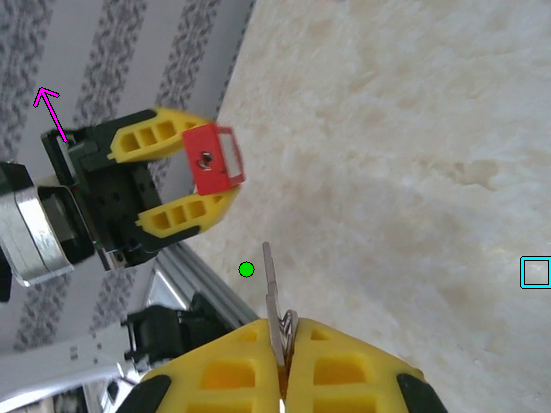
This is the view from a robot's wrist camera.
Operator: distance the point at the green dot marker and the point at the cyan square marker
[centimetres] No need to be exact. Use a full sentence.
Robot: The straight-line distance between the point at the green dot marker and the point at the cyan square marker is 38 centimeters.
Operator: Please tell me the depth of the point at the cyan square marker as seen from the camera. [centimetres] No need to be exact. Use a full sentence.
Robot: The distance between the lens and the point at the cyan square marker is 27 centimeters.
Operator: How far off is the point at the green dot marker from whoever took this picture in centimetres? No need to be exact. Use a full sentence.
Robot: The estimated depth of the point at the green dot marker from the camera is 54 centimeters.
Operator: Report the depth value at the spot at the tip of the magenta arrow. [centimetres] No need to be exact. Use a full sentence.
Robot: From the lens, the spot at the tip of the magenta arrow is about 58 centimeters away.
